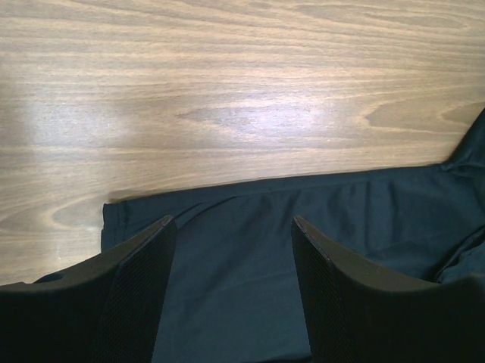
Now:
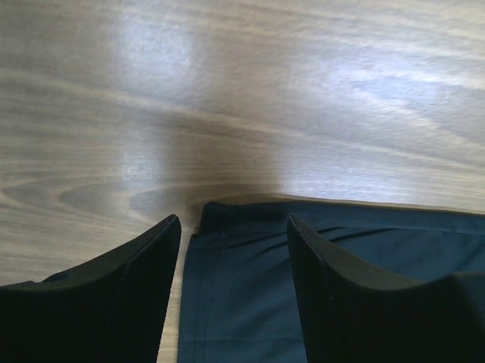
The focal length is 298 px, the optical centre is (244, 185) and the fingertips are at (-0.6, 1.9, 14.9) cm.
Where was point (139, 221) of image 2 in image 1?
[62, 229]
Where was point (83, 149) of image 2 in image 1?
[13, 186]
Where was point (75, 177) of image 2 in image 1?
[9, 207]
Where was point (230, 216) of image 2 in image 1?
[124, 212]
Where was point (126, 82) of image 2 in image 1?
[37, 139]
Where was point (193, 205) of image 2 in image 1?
[99, 209]
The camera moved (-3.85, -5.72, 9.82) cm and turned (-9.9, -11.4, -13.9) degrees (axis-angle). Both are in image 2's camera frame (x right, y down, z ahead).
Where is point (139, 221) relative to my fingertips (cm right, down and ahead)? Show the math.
Same point in image 1: (62, 229)
Lens distortion: small
Corrected for the turn = (62, 229) rotated by (9.9, 11.4, 13.9) degrees = (136, 142)
Parallax in y = 142 - 221 = -79 px
Pixels from centre = 142 - 185 = -43 px
Depth = (focal length * move down - pixels from centre * move ahead) / parallax = (298 * (-5.72) - (-43) * 9.82) / (-79) = (-1704.56 - (-422.26)) / (-79) = -1282.3 / (-79) = 16.2 cm
Right of the camera = (x - centre x) * depth / focal length = (139 - 244) * 16.2 / 298 = -5.7 cm
Down from the camera = (y - centre y) * depth / focal length = (221 - 185) * 16.2 / 298 = 2.0 cm
Offset = (right, down, depth) - fingertips = (-5.7, 2.0, 16.2) - (-0.6, 1.9, 14.9) = (-5.1, 0.1, 1.3) cm
If I closed now, would that point be between the fingertips? no
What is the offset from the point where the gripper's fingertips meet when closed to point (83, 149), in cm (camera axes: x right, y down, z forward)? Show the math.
Same point in image 1: (13, 186)
Lens distortion: small
Corrected for the turn = (13, 186) rotated by (9.9, 11.4, 13.9) degrees = (103, 93)
Parallax in y = 93 - 149 = -56 px
Pixels from centre = 93 - 185 = -92 px
Depth = (focal length * move down - pixels from centre * move ahead) / parallax = (298 * (-5.72) - (-92) * 9.82) / (-56) = (-1704.56 - (-903.44)) / (-56) = -801.12 / (-56) = 14.3 cm
Right of the camera = (x - centre x) * depth / focal length = (83 - 244) * 14.3 / 298 = -7.7 cm
Down from the camera = (y - centre y) * depth / focal length = (149 - 185) * 14.3 / 298 = -1.7 cm
Offset = (right, down, depth) - fingertips = (-7.7, -1.7, 14.3) - (-0.6, 1.9, 14.9) = (-7.1, -3.6, -0.6) cm
If I closed now, would that point be between the fingertips? no
